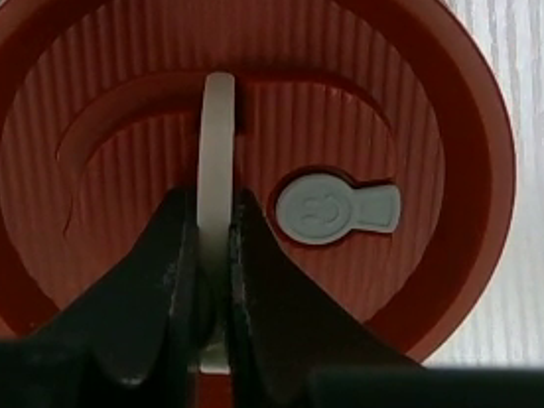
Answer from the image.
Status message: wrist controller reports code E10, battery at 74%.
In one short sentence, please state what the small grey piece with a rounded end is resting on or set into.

The small grey piece is on the ribbed surface of the round red object.

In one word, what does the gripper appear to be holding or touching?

Handle

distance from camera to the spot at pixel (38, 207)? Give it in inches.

6.0

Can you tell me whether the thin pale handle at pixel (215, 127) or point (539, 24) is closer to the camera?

thin pale handle at pixel (215, 127)

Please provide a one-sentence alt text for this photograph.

Dark gripper fingers meet at a pale strip across a round, ribbed red object with a small grey piece on it.

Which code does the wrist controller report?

Code E10

